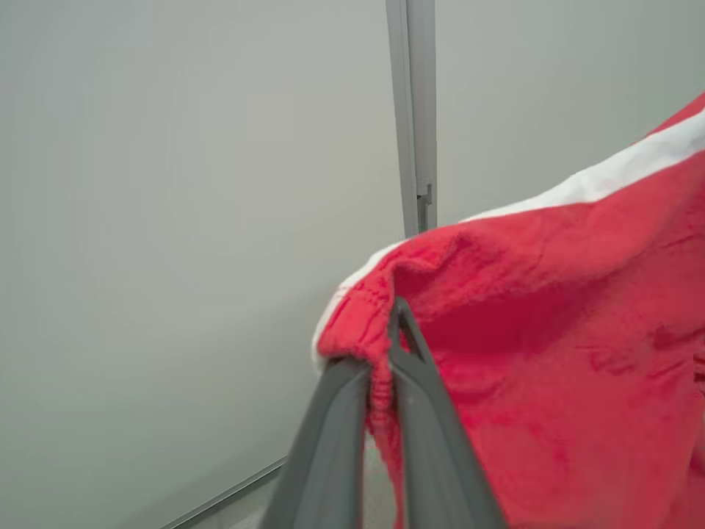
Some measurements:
(1) From this vantage point, how far off is the surface at (x=51, y=153)? No need to be exact.
Solution: 30cm.
(2) In the actual world, the surface at (x=51, y=153) is how far from the surface at (x=285, y=172)? No need to be exact.
Solution: 19cm.
(3) what depth is the surface at (x=703, y=42) at
No need to be exact.
Solution: 60cm.
(4) camera to the surface at (x=120, y=264) distance pls
No need to be exact.
Solution: 36cm.
(5) Would the surface at (x=76, y=415) be more than 80cm from the camera in this shot?
Solution: Nope.
